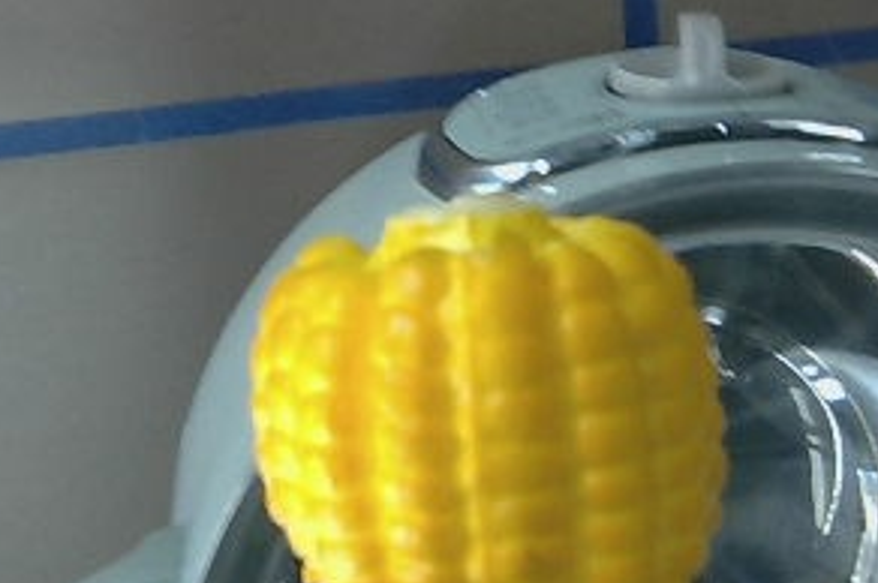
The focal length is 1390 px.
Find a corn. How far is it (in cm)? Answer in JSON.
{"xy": [488, 419], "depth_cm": 14.0}
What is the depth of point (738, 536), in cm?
38.8
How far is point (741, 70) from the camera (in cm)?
30.2
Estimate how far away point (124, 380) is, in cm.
39.9
